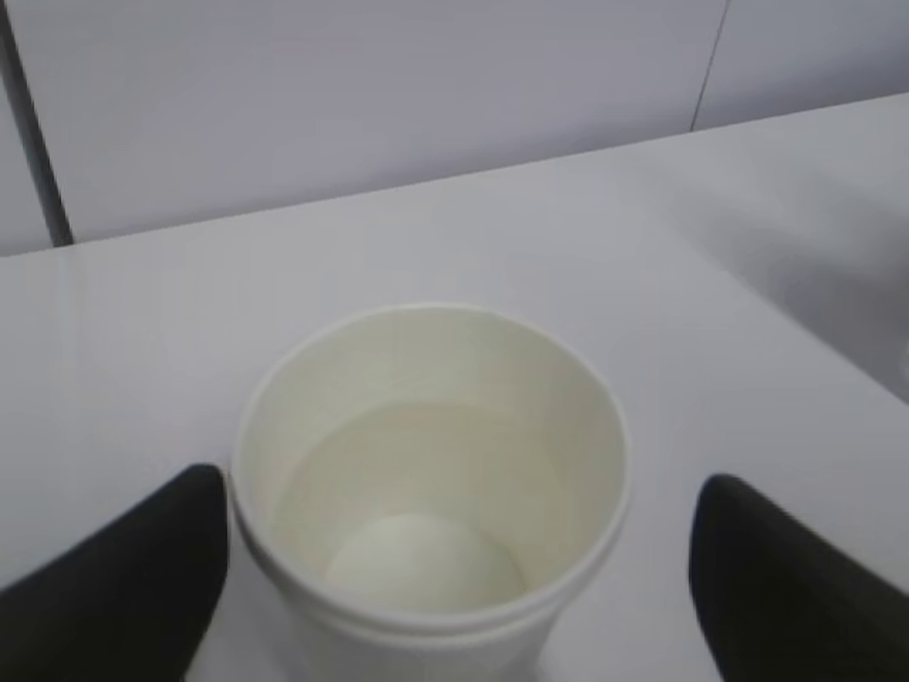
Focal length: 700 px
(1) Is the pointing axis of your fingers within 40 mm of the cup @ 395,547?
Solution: Nope
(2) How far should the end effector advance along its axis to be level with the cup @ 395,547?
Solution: Close to 5.8 cm.
